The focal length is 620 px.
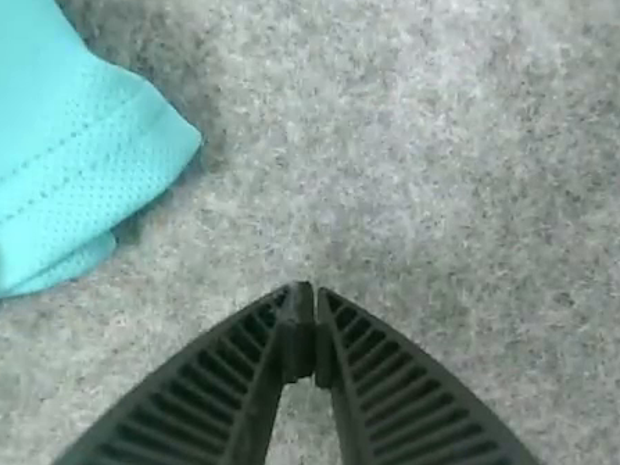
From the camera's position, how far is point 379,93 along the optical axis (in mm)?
139

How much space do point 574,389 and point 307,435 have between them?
0.194 feet

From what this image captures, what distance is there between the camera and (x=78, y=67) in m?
0.110

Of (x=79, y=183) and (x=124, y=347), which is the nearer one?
(x=79, y=183)

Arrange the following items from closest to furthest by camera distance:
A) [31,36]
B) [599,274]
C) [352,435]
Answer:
[352,435] < [31,36] < [599,274]

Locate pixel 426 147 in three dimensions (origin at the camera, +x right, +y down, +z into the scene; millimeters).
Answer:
(26, -19, 138)

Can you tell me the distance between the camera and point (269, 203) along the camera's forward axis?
0.139 metres

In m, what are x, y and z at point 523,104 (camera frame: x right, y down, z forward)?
(0.048, -0.029, 0.138)

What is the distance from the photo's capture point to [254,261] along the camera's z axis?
0.139 m

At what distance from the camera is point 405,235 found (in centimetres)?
13.8

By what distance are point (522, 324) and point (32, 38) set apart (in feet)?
0.368

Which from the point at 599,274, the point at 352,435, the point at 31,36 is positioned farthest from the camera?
the point at 599,274

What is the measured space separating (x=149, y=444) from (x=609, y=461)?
0.327 ft

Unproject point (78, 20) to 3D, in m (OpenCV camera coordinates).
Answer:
(-0.051, -0.047, 0.142)

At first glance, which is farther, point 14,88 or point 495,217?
point 495,217

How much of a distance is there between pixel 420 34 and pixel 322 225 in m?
0.049

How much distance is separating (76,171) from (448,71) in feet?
0.265

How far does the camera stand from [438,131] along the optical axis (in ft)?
0.453

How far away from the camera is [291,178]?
13.9 centimetres

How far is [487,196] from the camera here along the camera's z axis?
5.40 inches

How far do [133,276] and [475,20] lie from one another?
9.5 cm

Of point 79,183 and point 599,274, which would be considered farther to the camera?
point 599,274

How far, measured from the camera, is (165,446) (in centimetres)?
9.0
